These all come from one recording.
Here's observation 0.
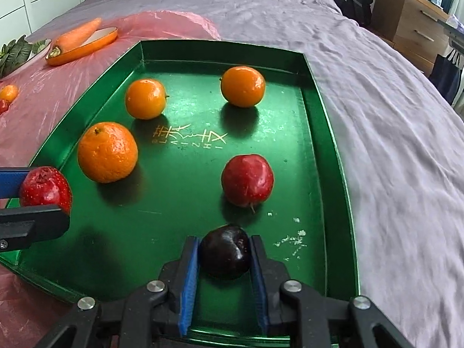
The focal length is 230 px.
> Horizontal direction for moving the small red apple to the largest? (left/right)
left
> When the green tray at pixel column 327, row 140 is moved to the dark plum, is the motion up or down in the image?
down
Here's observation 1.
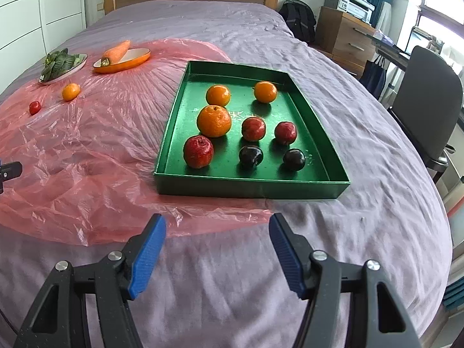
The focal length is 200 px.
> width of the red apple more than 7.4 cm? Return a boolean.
false
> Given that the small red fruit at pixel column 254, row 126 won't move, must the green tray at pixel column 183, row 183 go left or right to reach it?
right
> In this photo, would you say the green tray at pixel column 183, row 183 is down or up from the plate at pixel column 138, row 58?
down
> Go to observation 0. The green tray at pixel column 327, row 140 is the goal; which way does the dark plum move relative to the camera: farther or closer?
farther
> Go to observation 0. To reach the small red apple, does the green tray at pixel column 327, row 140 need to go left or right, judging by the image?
left
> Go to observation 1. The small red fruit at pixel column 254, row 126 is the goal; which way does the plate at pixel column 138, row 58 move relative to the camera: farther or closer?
closer
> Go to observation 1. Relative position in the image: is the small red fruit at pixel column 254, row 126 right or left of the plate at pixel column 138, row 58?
right
